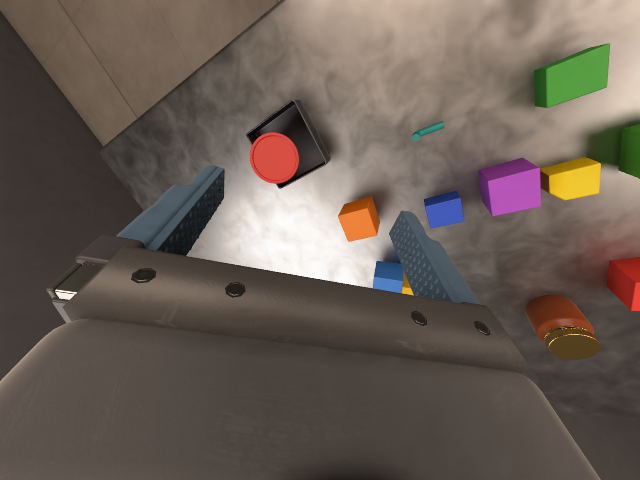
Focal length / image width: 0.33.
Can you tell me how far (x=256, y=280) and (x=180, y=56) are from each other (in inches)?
69.98

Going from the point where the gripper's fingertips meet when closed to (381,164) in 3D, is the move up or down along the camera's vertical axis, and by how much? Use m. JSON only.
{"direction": "up", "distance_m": 0.127}

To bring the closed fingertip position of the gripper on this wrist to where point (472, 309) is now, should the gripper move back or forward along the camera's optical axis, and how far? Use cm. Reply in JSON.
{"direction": "back", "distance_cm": 7.6}

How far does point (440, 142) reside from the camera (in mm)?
423

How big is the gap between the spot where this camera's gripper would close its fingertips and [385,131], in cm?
36.2

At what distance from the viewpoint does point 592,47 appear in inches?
12.04

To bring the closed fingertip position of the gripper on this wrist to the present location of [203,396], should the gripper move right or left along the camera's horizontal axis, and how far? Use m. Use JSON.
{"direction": "left", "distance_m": 0.016}

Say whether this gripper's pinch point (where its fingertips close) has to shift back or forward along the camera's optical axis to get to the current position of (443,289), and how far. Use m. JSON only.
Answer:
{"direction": "back", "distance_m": 0.049}

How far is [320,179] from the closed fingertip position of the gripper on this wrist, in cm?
39.2

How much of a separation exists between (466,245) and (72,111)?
258.4 cm

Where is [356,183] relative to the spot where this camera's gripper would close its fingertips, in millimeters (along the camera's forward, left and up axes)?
(356, -81, 98)

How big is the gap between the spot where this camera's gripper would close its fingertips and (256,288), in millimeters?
98

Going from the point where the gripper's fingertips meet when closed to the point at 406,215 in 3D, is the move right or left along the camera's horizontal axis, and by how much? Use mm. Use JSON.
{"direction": "right", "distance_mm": 58}

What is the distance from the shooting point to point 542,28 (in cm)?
32.0

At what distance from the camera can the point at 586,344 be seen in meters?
0.432

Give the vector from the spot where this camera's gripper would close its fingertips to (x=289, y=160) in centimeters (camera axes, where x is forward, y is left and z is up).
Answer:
(31.5, 5.7, 13.3)

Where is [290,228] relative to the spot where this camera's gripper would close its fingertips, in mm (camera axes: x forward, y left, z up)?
(472, 74, 7)

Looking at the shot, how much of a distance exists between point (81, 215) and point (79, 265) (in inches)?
87.69

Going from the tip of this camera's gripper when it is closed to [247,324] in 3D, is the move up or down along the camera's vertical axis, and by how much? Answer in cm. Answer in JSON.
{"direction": "down", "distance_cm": 4.2}

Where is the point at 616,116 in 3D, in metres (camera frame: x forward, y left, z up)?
(0.342, -0.428, 0.178)
